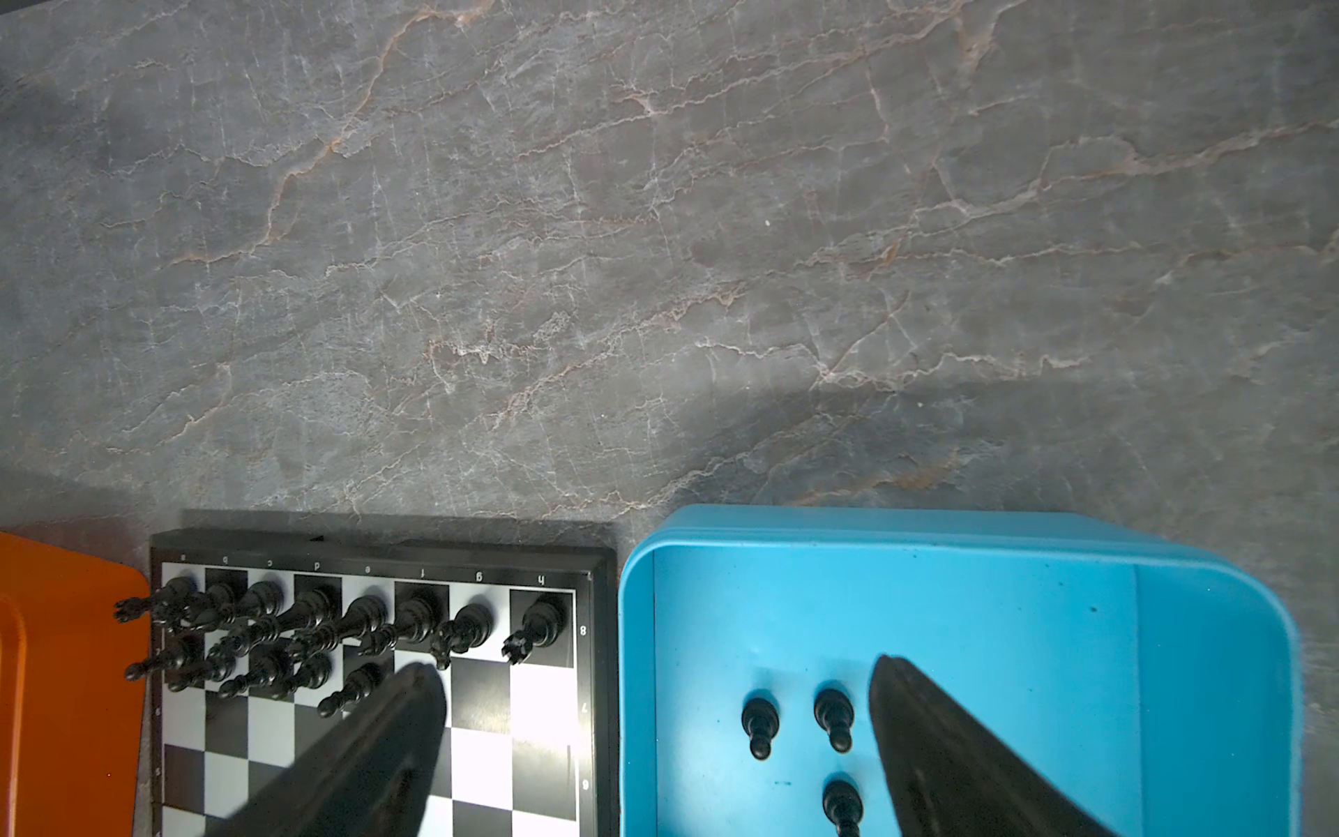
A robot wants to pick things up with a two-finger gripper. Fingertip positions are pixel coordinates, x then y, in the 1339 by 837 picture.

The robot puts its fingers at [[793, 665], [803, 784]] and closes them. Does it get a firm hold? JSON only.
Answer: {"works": false, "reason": "slips"}

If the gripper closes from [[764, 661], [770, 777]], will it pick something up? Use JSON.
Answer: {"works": true}

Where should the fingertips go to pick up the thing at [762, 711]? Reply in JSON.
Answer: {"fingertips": [[723, 725], [798, 714]]}

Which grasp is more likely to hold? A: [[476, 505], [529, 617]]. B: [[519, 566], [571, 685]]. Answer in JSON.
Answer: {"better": "B", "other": "finger_hits_object"}

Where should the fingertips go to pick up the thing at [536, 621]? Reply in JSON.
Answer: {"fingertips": [[527, 594], [545, 665]]}

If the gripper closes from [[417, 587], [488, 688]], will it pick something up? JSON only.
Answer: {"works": false, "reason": "slips"}

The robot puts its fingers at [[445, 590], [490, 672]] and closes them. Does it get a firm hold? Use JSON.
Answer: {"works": true}

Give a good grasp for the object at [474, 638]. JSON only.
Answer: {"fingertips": [[438, 575], [508, 680]]}

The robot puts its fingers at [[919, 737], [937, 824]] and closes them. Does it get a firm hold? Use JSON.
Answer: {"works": false, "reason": "misses"}

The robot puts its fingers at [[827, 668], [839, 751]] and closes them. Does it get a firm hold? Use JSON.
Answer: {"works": true}

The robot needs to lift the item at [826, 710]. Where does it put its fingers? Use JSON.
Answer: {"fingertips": [[832, 760], [835, 661]]}

